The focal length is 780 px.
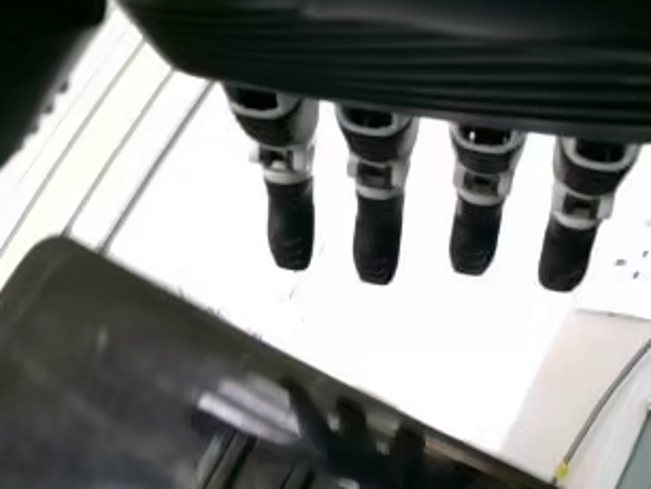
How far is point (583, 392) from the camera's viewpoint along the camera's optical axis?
2.067ft

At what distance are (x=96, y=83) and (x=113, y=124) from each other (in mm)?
60

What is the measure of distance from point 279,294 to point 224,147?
6.69 inches

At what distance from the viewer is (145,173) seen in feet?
2.583

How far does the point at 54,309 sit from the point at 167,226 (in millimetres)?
574

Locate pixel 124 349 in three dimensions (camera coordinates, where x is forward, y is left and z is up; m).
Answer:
(0.200, 0.053, -0.027)

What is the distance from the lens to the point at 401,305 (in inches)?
28.63

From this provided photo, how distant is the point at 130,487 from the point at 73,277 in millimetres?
59

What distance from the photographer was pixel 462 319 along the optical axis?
71.5 centimetres

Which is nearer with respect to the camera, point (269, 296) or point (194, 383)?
point (194, 383)

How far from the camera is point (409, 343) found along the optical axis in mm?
712

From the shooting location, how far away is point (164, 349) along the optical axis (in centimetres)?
20.0

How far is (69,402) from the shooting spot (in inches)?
7.70

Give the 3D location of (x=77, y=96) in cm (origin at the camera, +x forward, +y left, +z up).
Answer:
(82.4, 27.2, 16.1)

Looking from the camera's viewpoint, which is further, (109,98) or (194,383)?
(109,98)

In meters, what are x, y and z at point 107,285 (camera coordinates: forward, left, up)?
(0.207, 0.059, -0.011)

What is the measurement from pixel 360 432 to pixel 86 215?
634 mm

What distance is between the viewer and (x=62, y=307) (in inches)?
8.04

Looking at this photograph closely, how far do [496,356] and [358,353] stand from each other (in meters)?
0.127

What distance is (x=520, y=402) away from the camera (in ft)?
2.207
